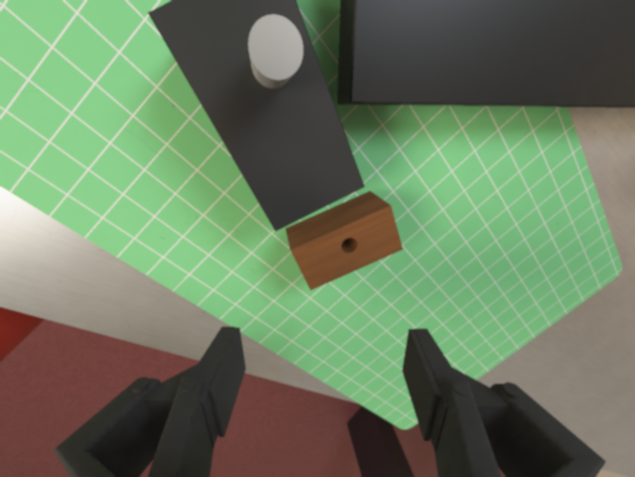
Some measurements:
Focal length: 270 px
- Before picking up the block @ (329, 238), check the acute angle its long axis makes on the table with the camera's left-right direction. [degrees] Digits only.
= 21
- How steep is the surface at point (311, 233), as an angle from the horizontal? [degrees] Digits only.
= 90
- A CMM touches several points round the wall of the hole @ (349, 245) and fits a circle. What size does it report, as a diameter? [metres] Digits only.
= 0.010
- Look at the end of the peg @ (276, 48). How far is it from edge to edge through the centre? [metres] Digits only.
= 0.015
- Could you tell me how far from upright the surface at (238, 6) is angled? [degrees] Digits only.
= 90
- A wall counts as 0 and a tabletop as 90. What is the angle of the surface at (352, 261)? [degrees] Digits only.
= 90
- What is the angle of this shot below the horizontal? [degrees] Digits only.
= 63
